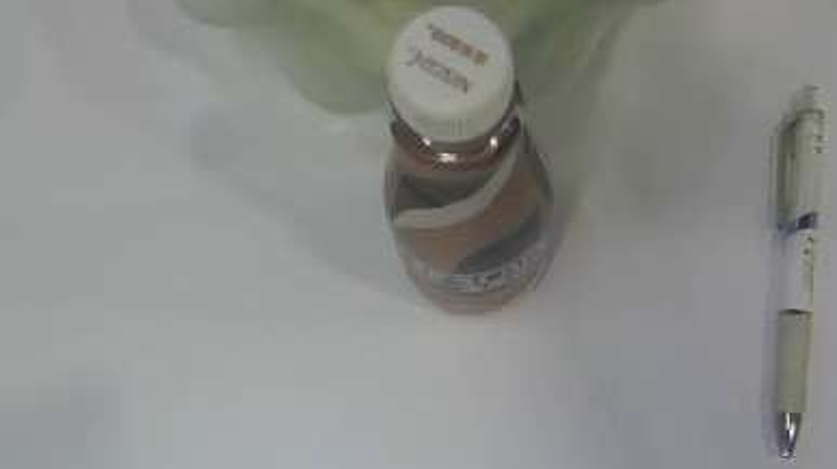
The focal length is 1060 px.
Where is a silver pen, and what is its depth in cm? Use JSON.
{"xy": [803, 139], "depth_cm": 42.0}
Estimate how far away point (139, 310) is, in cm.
42.6
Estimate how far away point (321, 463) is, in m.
0.406
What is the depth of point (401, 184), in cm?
32.2
